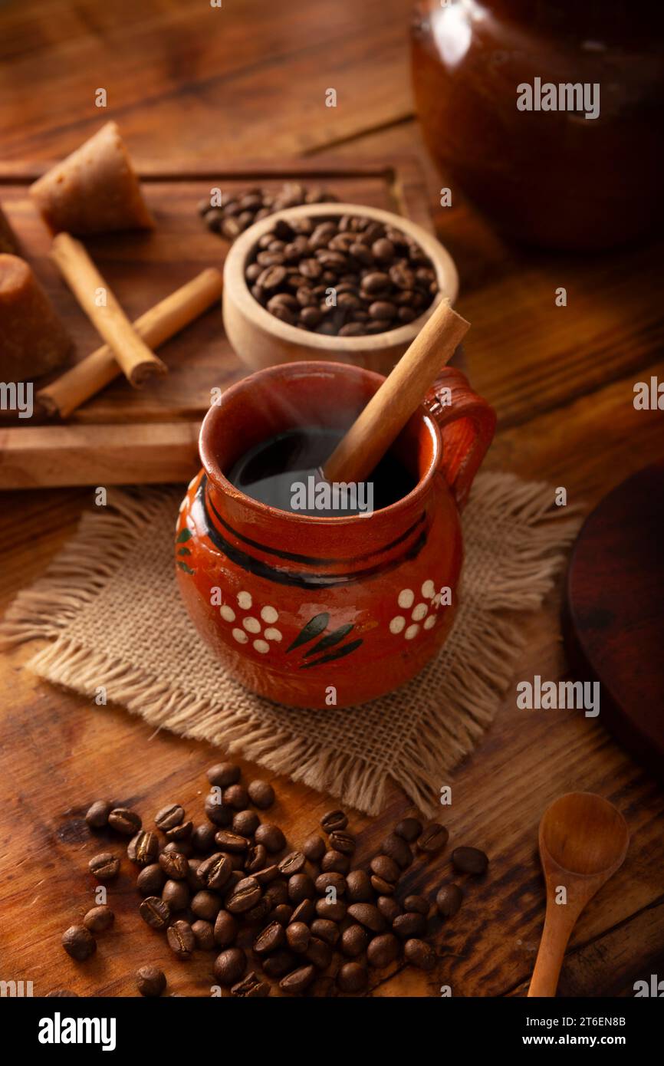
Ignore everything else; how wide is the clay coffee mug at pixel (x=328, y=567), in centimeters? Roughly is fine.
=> about 9 centimeters
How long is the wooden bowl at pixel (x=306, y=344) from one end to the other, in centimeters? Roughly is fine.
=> about 9 centimeters
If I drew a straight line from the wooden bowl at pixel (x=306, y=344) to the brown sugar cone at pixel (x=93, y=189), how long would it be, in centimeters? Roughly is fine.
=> about 14 centimeters
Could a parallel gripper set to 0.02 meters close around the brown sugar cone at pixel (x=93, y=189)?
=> no
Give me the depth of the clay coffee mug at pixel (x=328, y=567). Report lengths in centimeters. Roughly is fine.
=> about 48 centimeters
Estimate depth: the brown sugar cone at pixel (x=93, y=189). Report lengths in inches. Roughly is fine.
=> about 25 inches
